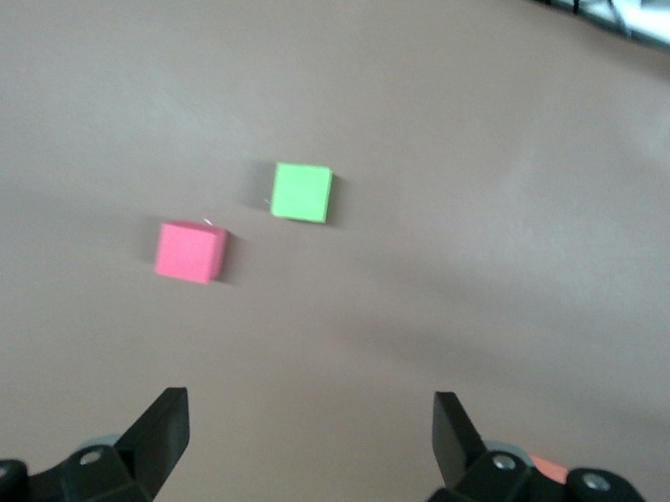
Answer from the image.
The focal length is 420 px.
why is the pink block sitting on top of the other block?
it isn't on top of anything, the pink block is resting directly on the flat surface beside the other one.
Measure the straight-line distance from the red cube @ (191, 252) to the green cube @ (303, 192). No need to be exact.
14 cm.
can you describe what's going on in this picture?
a pink block and a green block sit near each other on a plain greyish surface. two black gripper fingers reach in from the bottom corners, and there's a bit of something bright and dark in the top right corner.
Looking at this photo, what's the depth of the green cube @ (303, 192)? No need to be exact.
47 cm.
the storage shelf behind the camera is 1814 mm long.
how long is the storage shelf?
the storage shelf is 1814 mm long.
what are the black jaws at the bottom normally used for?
they're normally used for gripping and picking up objects.
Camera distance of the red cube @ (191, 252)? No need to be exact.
48 cm.
